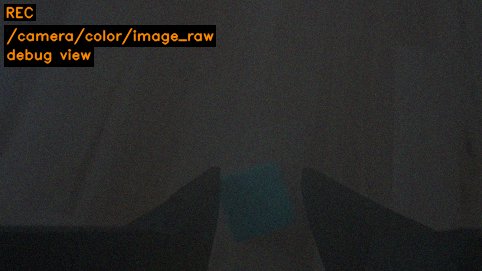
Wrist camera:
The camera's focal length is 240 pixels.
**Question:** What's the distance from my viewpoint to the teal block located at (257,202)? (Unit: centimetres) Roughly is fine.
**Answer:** 11

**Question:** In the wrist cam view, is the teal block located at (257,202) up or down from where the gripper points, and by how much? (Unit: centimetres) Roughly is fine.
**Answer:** down by 1

